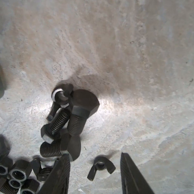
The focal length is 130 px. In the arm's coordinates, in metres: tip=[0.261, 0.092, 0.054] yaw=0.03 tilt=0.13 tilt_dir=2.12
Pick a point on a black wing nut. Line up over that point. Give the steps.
Black wing nut: at (100, 166)
Spot straight below the gripper: (99, 120)
Error right in the picture ≈ 0.001 m
Error up in the picture ≈ -0.059 m
Picture right, in the arm's axes = (cos(yaw), sin(yaw)) = (cos(0.03), sin(0.03)) = (1.000, 0.030)
Picture up, in the arm's axes = (-sin(yaw), cos(yaw)) = (-0.030, 1.000)
Move = error right · picture right + error up · picture up = 0.001 · (1.000, 0.030) + (-0.059) · (-0.030, 1.000) = (0.003, -0.059) m
Target = tip + move = (0.261, 0.092) + (0.003, -0.059) = (0.264, 0.033) m
Distance to move = √(0.003² + (-0.059)²) = 0.059 m
Lined up already (within 0.02 m)? 0.059 ≥ 0.02, so no
